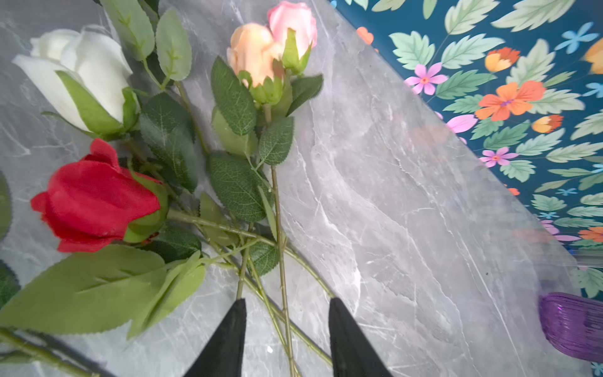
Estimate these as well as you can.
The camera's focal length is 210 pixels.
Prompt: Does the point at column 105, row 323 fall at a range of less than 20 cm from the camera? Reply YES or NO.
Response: YES

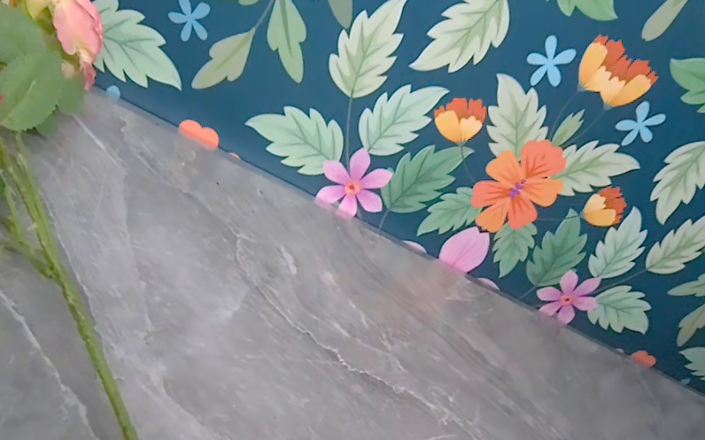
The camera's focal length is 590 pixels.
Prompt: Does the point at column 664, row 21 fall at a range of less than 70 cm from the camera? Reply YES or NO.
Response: YES

